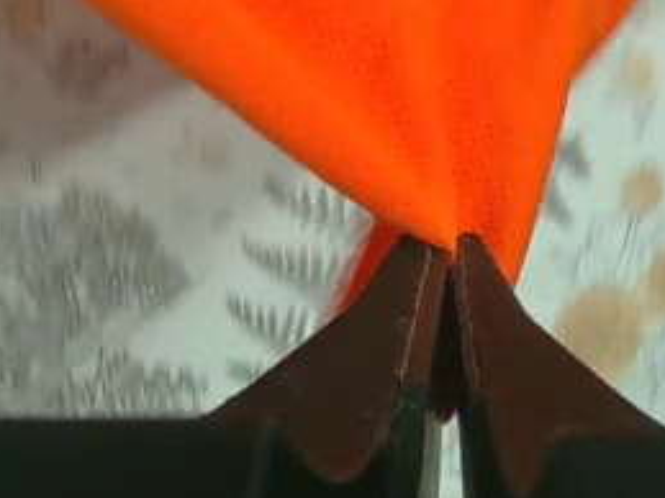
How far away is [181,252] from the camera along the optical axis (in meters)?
0.305

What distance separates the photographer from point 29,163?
0.934ft

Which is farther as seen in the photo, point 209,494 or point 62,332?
point 62,332

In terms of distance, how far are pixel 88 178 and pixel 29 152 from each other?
17mm

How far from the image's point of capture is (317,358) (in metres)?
0.096

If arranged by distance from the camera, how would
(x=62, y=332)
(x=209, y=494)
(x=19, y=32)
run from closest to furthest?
(x=209, y=494), (x=19, y=32), (x=62, y=332)

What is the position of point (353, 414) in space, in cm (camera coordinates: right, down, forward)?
(0.2, 1.3, 8.2)

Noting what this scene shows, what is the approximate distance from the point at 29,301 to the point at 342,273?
9.3 centimetres

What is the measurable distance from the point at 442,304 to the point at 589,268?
257 mm

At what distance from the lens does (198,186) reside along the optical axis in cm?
30.3

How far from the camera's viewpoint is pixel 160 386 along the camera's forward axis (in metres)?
0.310

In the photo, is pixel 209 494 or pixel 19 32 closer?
pixel 209 494

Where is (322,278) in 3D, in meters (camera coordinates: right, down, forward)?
(-0.003, 0.009, 0.323)

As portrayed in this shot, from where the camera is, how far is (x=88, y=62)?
0.285m

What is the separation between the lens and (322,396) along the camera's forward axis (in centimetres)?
8.7

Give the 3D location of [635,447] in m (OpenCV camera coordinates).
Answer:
(0.010, 0.007, 0.033)

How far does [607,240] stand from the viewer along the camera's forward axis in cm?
36.0

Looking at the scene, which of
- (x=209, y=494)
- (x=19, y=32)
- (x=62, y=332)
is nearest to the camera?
(x=209, y=494)

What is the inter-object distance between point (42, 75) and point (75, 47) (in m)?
0.012

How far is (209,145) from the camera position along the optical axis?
0.989ft

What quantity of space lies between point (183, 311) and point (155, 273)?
0.048 feet

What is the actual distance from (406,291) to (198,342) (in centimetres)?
20.4

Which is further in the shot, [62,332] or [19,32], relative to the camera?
[62,332]
